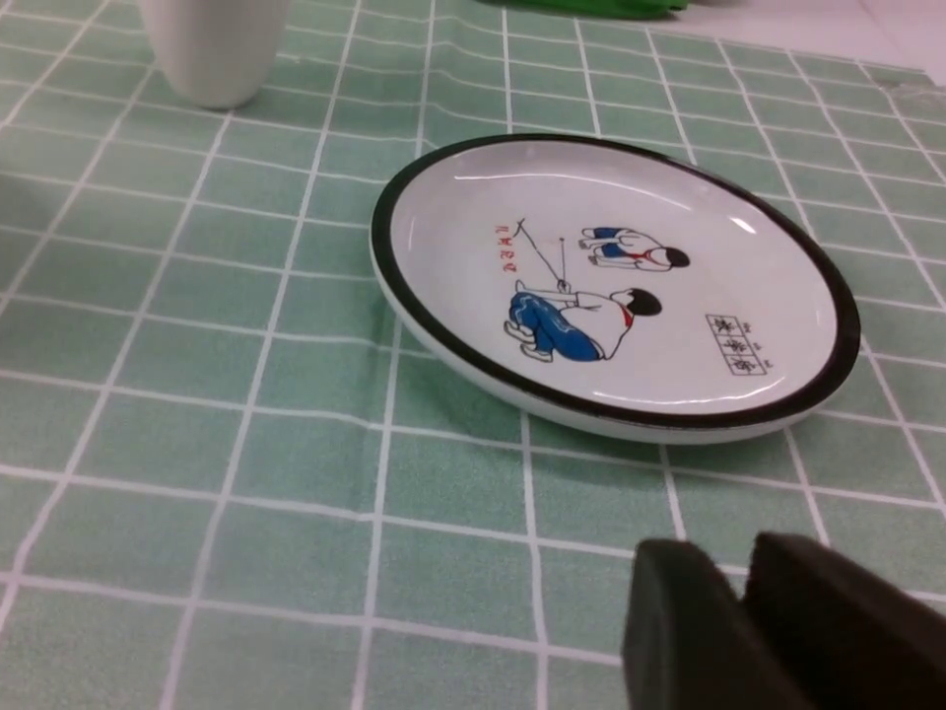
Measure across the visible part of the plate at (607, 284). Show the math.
Actual span ≈ 19.1 cm
Edge pixels: (373, 221), (855, 358)
Span in the image = √((855 - 373)² + (358 - 221)²) = 501 px
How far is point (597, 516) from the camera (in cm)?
29.3
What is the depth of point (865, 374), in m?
0.37
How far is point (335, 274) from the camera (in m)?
0.37
